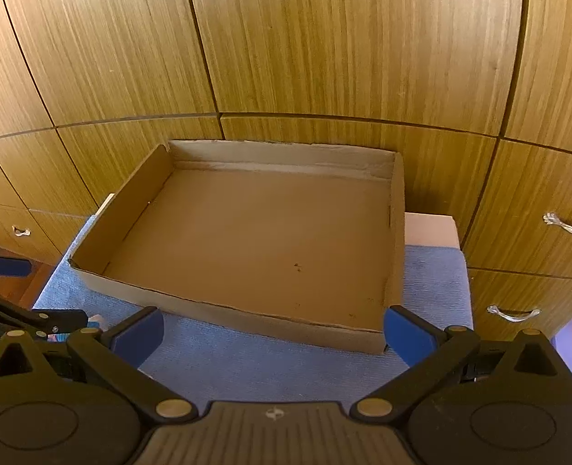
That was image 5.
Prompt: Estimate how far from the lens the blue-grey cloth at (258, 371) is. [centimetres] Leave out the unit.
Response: 24.5

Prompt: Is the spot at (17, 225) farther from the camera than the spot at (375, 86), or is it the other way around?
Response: spot at (17, 225)

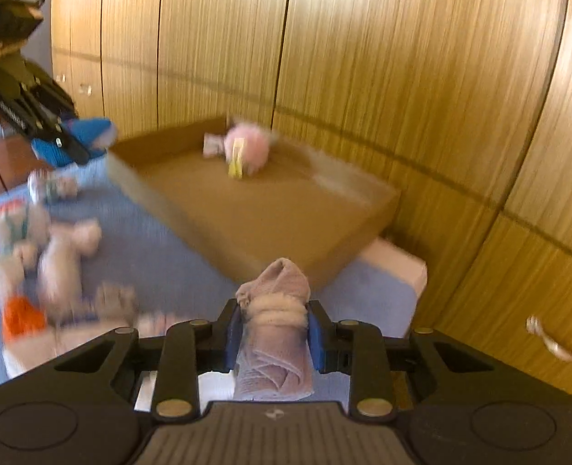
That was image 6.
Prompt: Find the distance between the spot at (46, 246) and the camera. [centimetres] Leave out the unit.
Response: 26.5

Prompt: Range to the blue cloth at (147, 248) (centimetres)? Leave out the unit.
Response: 31.9

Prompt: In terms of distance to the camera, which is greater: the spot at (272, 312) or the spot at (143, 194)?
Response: spot at (143, 194)

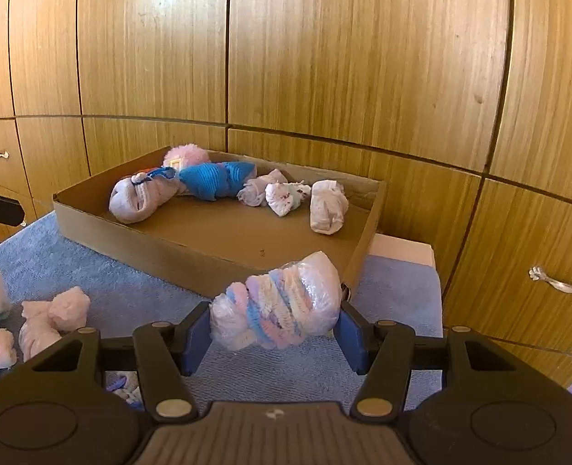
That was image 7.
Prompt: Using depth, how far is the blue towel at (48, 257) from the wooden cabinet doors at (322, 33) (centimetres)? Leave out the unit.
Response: 38.5

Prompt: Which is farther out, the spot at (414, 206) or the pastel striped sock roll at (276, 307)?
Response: spot at (414, 206)

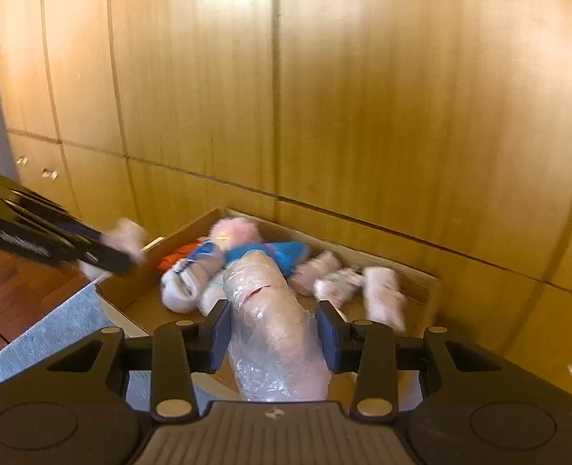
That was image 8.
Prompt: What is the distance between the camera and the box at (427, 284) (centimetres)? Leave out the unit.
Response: 35.2

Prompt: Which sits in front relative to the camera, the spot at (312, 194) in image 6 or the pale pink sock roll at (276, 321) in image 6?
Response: pale pink sock roll at (276, 321) in image 6

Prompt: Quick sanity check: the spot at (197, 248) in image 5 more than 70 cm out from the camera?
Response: nope

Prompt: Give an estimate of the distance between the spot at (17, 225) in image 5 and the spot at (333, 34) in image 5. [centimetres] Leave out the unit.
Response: 101.9

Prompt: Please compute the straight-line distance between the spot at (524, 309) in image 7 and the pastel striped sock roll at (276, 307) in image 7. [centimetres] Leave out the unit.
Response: 44.1

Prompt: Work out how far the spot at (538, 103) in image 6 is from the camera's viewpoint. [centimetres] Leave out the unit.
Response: 26.8

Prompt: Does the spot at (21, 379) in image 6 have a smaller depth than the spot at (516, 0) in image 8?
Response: yep

